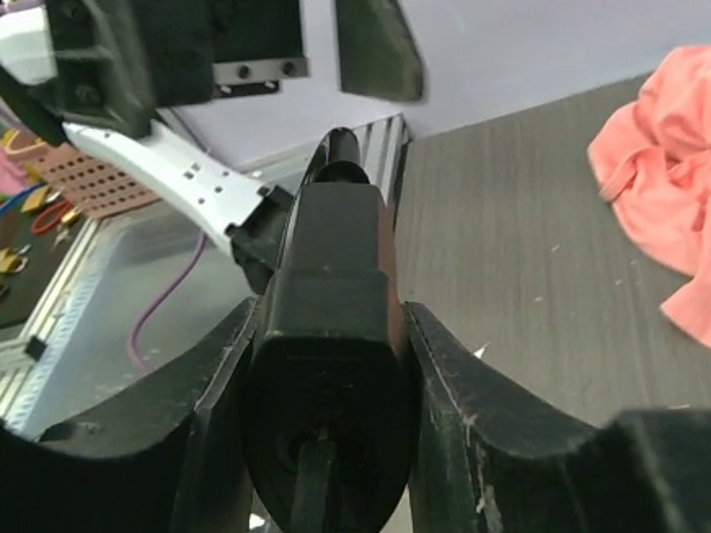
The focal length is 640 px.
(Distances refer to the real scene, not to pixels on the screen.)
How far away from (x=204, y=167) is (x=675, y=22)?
0.522 m

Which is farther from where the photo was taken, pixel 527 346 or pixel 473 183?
pixel 473 183

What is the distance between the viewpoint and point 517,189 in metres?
0.649

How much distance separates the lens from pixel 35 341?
2.852 feet

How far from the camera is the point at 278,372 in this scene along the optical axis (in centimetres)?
10.1

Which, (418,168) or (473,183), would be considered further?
(418,168)

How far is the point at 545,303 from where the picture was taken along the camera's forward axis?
546 mm

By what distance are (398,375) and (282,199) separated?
1.531ft

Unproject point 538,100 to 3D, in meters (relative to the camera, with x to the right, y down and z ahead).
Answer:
(0.225, -0.204, 0.780)

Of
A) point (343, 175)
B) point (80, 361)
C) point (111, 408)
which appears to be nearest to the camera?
point (111, 408)

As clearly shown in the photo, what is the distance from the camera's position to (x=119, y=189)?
99.1 centimetres

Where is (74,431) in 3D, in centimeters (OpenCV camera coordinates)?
(-3.1, 1.8, 7.1)

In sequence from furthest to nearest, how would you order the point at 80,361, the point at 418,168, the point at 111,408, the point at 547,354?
1. the point at 80,361
2. the point at 418,168
3. the point at 547,354
4. the point at 111,408

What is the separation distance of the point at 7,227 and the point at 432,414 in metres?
1.386

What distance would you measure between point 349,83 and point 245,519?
0.184 meters

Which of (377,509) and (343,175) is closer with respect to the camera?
(377,509)

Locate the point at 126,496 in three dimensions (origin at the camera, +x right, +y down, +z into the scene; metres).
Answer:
(-0.019, 0.019, 0.054)

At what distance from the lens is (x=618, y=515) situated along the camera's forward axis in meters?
0.041

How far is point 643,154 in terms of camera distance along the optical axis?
552mm

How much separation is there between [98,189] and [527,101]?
0.661 metres

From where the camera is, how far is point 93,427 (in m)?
0.073

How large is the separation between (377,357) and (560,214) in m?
0.540

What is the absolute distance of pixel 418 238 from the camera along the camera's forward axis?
26.49 inches
